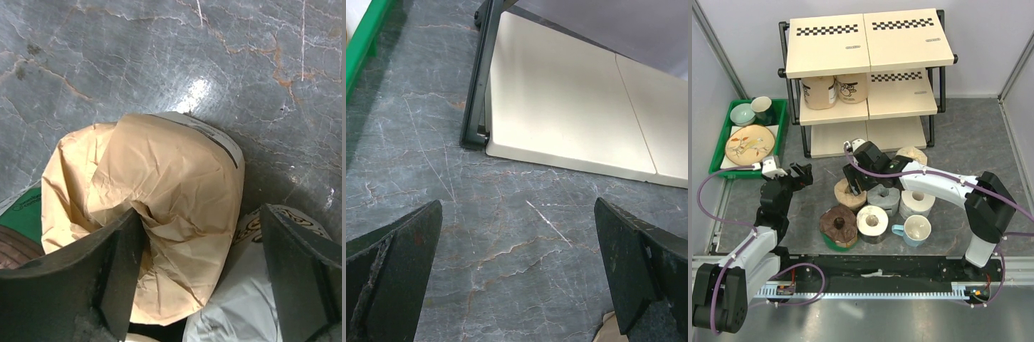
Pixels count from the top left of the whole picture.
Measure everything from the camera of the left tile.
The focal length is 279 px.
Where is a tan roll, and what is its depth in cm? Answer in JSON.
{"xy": [165, 199], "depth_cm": 12.0}
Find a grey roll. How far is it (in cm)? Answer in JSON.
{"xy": [251, 313], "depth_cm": 13.4}
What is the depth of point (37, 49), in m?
0.250
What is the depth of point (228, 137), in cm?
21.6
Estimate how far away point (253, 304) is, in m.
0.133
